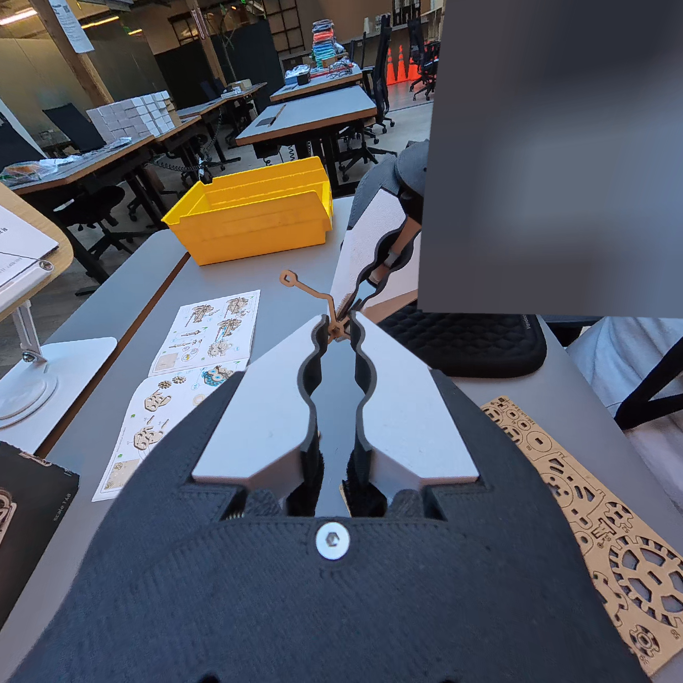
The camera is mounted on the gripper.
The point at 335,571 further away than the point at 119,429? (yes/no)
No.

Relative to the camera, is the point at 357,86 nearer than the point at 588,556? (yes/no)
No.

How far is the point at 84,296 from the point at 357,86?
About 105.5 in.

